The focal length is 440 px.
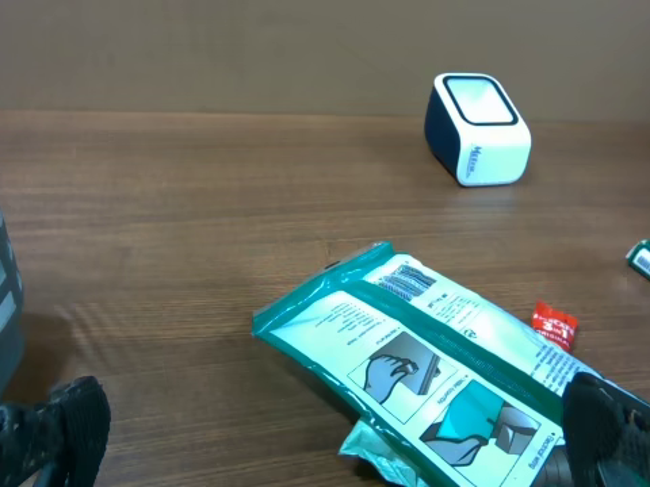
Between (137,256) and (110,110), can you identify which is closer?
(137,256)

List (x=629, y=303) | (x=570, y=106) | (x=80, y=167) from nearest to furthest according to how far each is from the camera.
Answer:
(x=629, y=303) → (x=80, y=167) → (x=570, y=106)

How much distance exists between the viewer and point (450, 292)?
29.9 cm

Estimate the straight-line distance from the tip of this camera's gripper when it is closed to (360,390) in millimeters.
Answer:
136

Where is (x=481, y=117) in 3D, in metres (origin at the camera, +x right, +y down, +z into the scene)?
(0.169, -0.137, 0.469)

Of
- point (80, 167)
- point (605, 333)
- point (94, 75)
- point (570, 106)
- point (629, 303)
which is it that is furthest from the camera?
point (570, 106)

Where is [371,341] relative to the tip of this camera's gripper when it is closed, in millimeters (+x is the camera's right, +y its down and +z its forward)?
(25, 22, 157)

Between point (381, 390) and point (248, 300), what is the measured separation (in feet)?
0.45

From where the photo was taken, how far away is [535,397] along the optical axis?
8.84 inches

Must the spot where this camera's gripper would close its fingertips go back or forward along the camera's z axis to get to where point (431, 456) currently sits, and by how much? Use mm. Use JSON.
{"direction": "forward", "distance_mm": 102}

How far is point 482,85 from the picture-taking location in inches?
19.85

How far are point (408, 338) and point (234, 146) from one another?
34.7cm

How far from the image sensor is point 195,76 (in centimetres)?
55.8

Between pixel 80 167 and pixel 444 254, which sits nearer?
pixel 444 254

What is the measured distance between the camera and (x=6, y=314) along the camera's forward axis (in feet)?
0.76

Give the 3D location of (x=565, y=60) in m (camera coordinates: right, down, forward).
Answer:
(0.342, -0.261, 0.611)

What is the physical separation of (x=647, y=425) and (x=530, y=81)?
0.66m

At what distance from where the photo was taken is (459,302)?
0.29 meters

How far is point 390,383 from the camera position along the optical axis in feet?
0.75

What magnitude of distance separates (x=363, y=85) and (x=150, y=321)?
0.43m

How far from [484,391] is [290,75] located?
1.558 feet

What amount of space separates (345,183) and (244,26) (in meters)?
0.24

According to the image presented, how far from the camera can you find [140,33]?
519 mm

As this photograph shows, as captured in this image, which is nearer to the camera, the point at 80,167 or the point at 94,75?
the point at 80,167

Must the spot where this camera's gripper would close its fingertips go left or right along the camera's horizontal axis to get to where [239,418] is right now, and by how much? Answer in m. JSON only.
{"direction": "left", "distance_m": 0.051}

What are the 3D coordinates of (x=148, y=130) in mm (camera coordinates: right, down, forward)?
(-212, -136, 533)

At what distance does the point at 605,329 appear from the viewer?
1.077 feet
